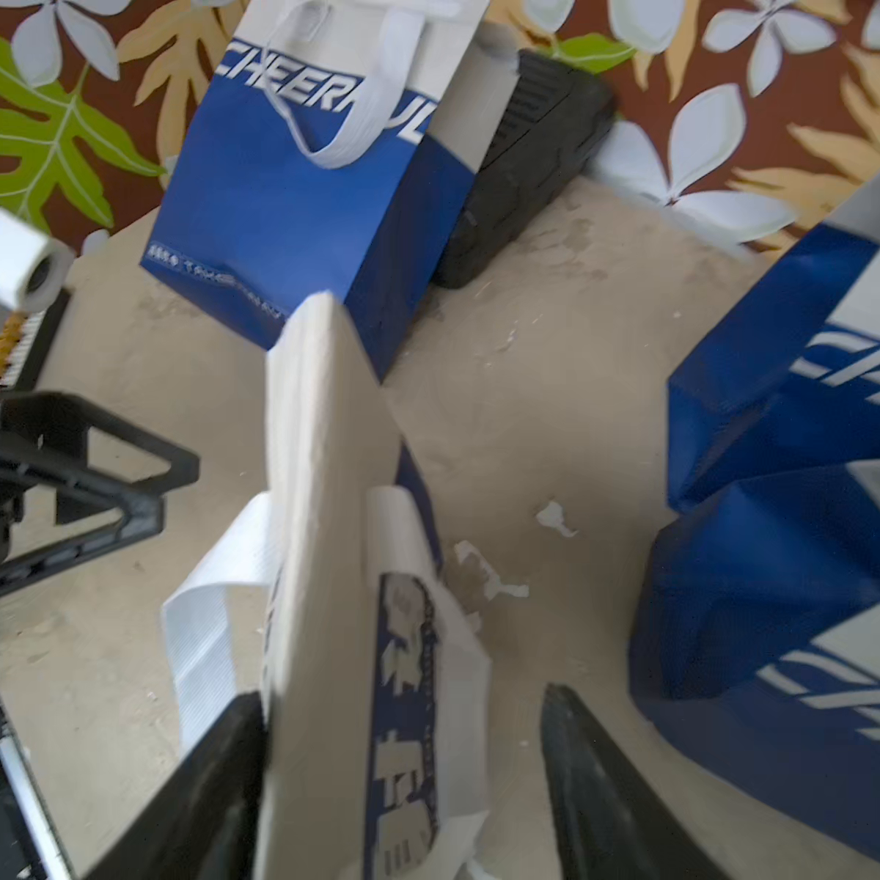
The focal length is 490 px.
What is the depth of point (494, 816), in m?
0.30
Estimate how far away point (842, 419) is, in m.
0.25
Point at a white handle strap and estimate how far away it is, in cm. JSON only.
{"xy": [380, 89], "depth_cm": 32.3}
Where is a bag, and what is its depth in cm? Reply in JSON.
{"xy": [287, 218], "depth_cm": 35.0}
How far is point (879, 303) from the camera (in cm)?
21.6
